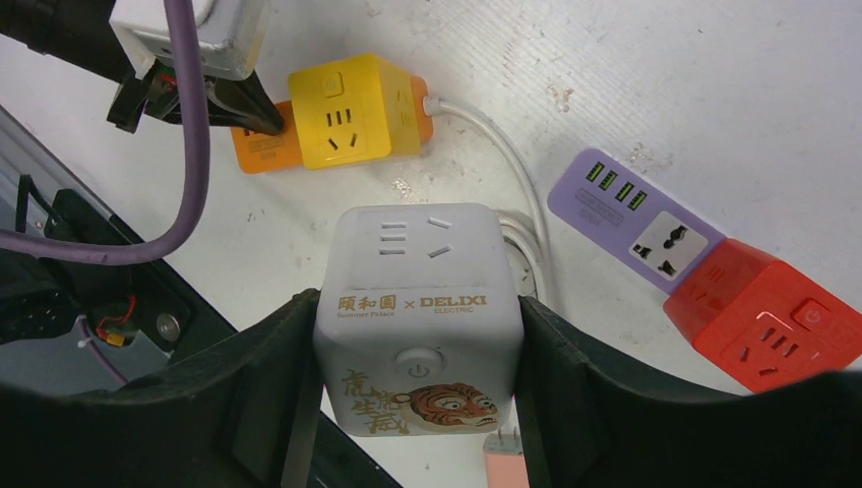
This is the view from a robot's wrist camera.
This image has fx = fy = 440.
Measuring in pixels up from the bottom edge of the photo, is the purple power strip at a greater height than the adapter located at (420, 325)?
yes

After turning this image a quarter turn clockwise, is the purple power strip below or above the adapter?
below

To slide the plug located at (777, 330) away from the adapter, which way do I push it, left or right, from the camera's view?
right

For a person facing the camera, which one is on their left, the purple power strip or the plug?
the plug

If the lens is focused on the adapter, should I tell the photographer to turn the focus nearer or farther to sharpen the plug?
farther

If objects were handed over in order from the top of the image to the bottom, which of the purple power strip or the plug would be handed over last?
the plug

